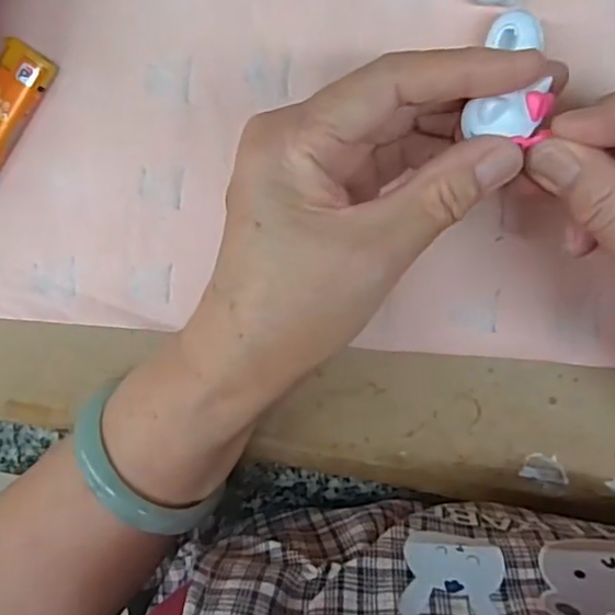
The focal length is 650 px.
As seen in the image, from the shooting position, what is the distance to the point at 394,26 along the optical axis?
264mm

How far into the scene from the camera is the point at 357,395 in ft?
0.951

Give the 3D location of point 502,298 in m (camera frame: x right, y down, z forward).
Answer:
(0.080, -0.005, 0.279)

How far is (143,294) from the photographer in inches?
11.08

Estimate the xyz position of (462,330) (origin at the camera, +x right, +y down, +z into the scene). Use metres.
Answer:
(0.064, 0.009, 0.281)

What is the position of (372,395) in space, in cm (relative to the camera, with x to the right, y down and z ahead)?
(2.7, 3.7, 28.9)

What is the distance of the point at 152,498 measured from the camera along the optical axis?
23.6 centimetres

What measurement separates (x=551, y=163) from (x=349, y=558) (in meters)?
0.144

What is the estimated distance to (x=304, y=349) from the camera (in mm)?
209

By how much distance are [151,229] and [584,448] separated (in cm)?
20.9

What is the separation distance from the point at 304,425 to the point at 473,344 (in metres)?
0.081

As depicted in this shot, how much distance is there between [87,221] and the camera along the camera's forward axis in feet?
0.914

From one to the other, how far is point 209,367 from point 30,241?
123 millimetres

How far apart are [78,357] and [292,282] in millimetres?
135

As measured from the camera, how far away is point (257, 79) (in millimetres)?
269

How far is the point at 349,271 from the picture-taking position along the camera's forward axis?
0.636ft

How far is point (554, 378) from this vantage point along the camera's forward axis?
0.287 meters
